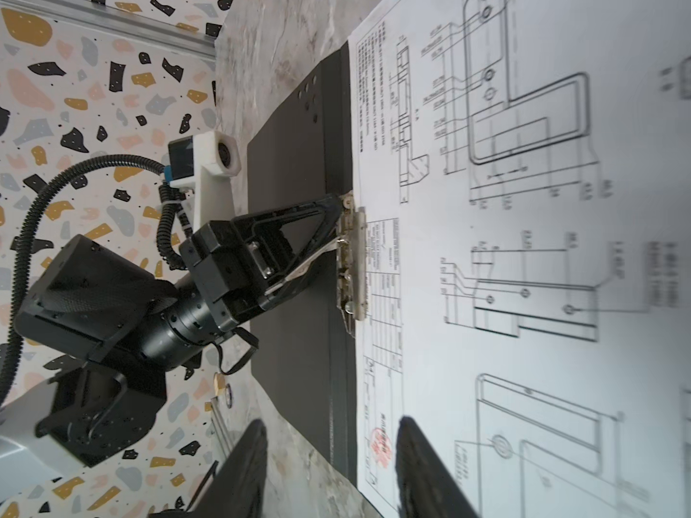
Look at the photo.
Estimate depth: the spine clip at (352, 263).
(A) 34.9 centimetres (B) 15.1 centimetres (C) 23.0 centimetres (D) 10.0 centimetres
C
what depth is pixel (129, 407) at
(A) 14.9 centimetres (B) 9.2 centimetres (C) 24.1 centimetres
C
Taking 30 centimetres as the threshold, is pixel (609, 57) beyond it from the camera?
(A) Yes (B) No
B
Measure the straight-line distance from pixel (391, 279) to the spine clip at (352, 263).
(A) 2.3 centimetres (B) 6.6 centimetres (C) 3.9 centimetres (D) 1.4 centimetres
C
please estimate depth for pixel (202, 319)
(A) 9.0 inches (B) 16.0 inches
A
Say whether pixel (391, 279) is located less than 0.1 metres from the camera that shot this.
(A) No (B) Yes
A
